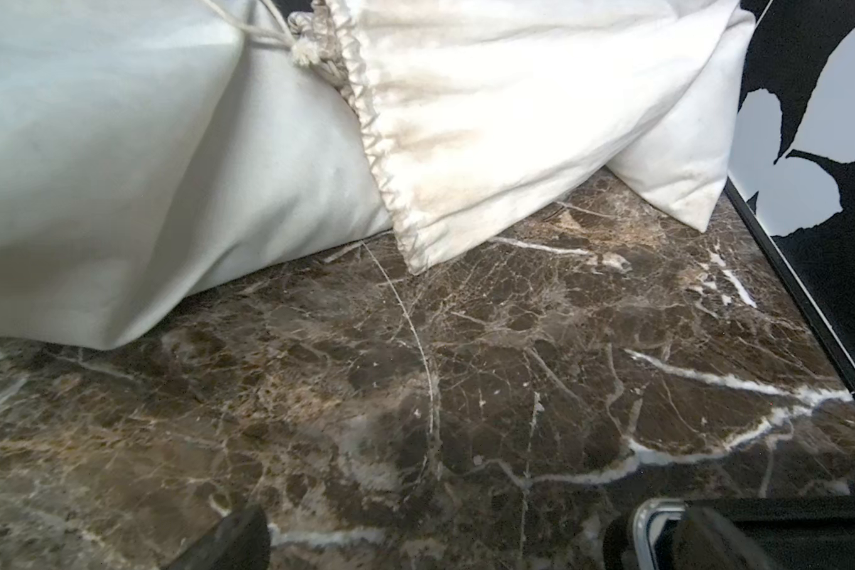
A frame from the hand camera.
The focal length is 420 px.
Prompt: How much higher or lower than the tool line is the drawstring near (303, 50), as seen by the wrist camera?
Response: Up: 9.1 cm.

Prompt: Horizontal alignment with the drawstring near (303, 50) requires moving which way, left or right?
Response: Left.

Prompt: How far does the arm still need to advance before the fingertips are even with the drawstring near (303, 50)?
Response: 12.9 cm.

